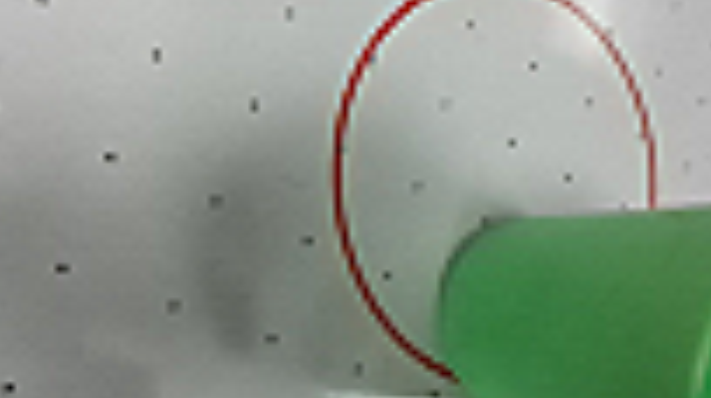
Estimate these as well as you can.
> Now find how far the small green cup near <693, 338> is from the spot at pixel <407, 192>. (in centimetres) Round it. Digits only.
8
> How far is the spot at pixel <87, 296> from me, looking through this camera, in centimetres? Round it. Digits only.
14
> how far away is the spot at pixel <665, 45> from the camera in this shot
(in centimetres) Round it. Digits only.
23
